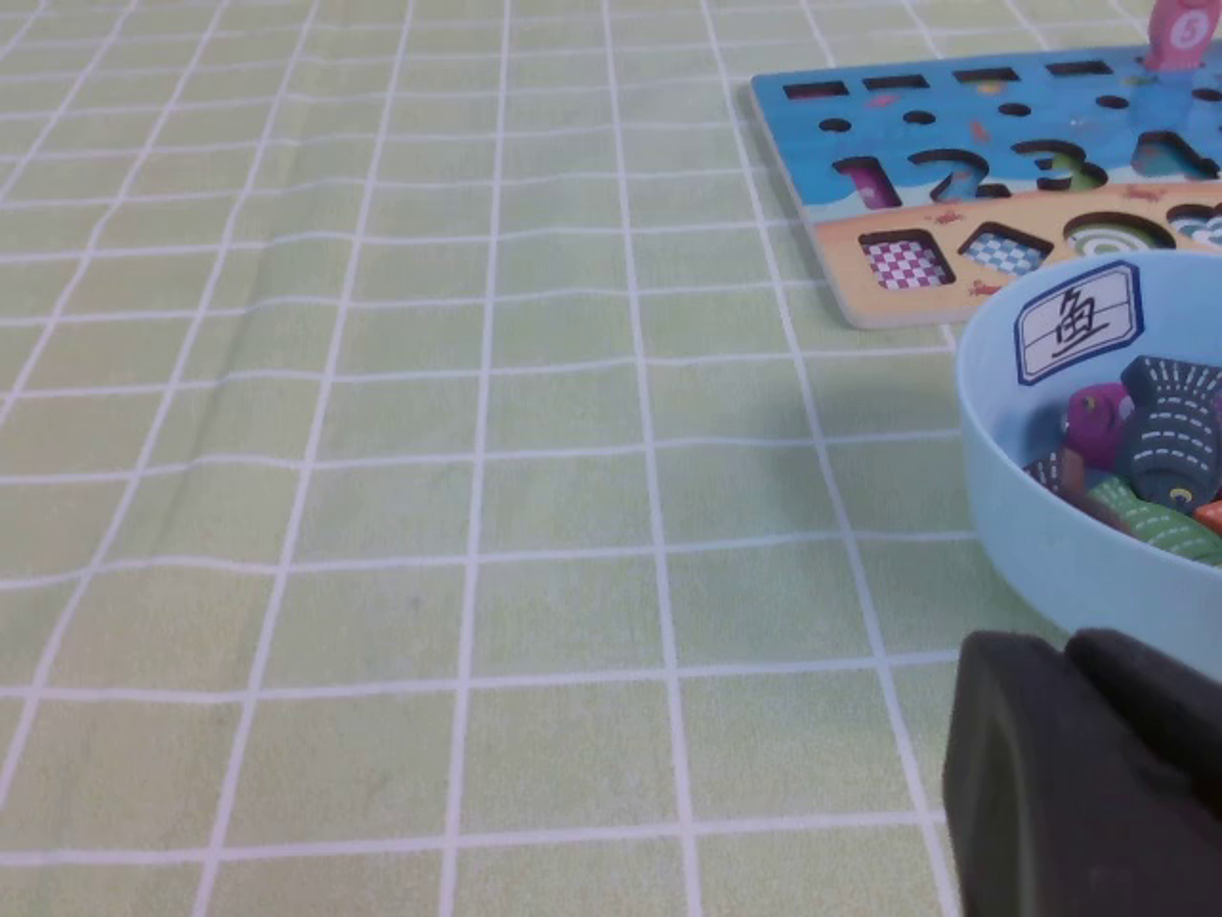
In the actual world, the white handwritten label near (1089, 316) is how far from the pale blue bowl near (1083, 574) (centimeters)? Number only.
9
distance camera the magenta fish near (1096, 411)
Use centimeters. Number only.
31
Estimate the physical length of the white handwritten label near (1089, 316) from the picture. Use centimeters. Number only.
4
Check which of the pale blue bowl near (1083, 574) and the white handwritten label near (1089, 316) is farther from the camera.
white handwritten label
